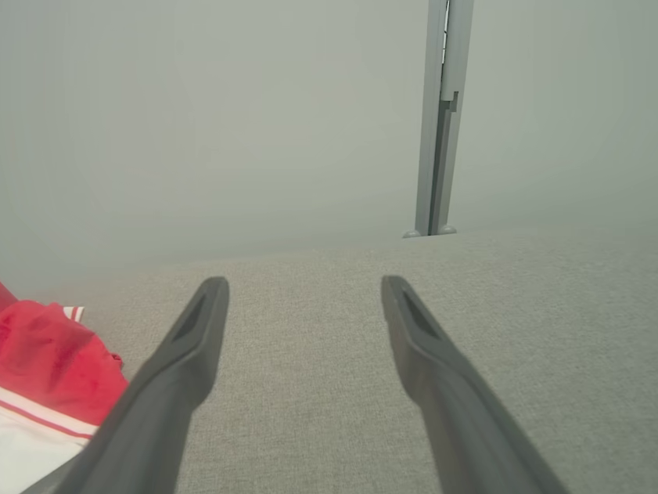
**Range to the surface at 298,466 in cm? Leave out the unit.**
21.4

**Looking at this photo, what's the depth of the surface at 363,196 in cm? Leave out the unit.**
74.3

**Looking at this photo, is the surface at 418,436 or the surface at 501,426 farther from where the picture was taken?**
surface at 418,436

